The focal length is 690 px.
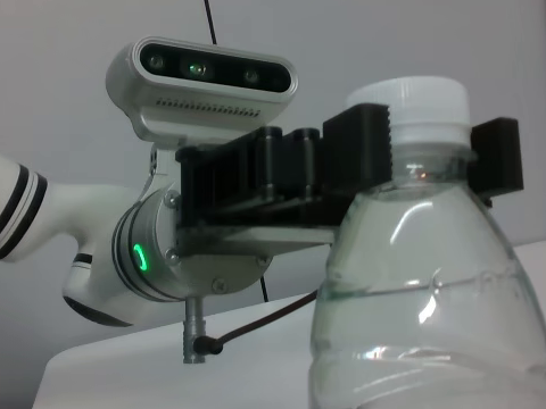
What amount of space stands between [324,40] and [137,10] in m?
0.198

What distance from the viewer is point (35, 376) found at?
0.772m

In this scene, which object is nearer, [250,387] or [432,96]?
[432,96]

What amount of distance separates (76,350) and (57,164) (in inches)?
7.98

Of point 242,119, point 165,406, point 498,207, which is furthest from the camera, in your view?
point 498,207

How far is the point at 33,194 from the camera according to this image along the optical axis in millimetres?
393

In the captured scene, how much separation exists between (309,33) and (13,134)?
1.079ft

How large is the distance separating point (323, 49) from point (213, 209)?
60.0 centimetres

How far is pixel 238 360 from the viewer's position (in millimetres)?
660

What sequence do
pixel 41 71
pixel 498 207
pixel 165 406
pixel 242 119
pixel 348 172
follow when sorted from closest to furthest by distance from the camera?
1. pixel 348 172
2. pixel 242 119
3. pixel 165 406
4. pixel 41 71
5. pixel 498 207

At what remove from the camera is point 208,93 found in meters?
0.287

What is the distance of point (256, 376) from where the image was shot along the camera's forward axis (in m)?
0.626

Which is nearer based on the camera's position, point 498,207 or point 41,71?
point 41,71

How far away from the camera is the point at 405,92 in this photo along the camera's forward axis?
5.68 inches

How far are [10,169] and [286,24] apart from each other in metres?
0.411

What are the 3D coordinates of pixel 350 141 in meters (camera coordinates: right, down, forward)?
(0.015, -0.013, 0.137)

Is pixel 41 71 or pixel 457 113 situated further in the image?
pixel 41 71

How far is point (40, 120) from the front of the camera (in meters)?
0.717

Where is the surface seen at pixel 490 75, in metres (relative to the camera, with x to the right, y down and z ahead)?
(0.238, -0.141, 0.764)

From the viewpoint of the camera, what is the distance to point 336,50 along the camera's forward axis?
2.438 ft

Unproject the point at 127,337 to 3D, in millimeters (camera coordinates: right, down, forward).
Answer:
(-159, 146, 752)

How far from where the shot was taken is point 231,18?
0.726 metres

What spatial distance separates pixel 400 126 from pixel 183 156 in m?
0.059
